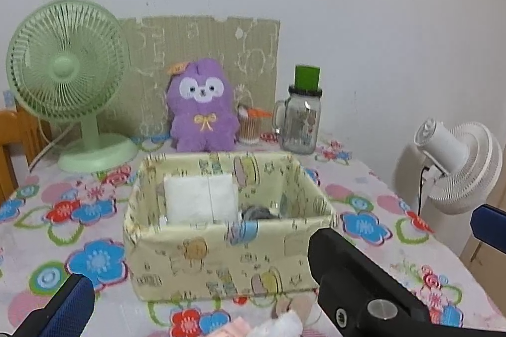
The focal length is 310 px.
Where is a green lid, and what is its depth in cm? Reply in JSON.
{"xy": [307, 77], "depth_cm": 57.5}
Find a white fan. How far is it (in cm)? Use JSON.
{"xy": [459, 165], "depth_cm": 65.2}
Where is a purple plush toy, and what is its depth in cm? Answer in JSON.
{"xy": [201, 113], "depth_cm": 59.6}
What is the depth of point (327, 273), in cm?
8.0
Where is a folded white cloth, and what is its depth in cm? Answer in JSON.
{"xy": [199, 196], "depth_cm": 37.6}
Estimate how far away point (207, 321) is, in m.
0.285
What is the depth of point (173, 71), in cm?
62.7
